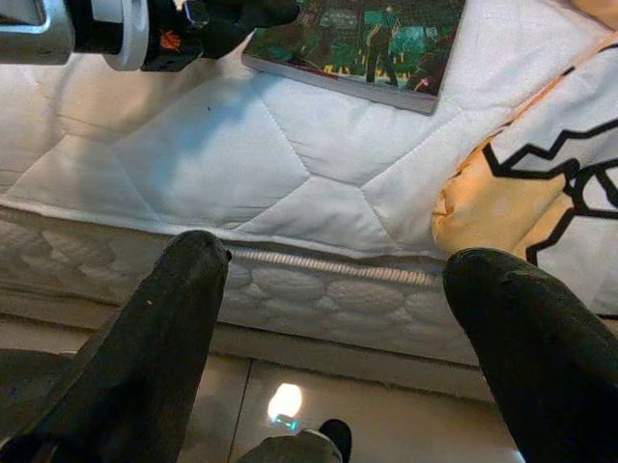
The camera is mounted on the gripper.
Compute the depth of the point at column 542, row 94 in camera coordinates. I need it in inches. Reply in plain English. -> From the lens, the point at column 542, row 94 is about 10.2 in away.
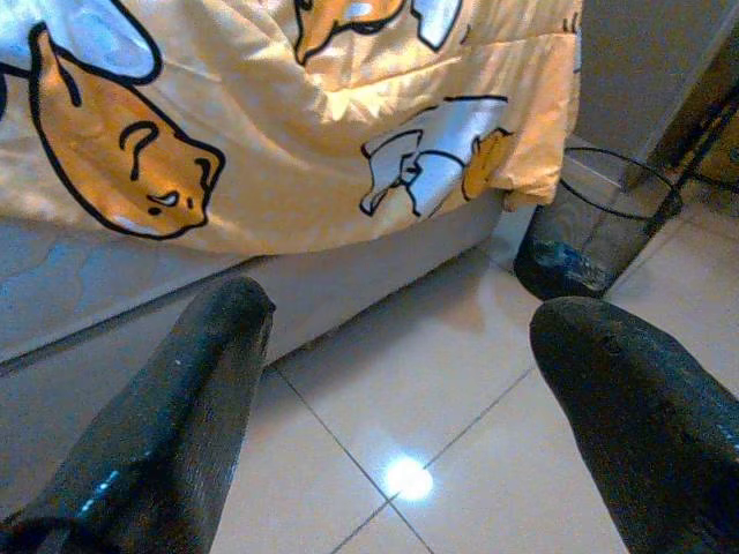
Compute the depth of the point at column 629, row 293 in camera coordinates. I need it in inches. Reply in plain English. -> From the lens, the point at column 629, row 293 is about 40.6 in away.
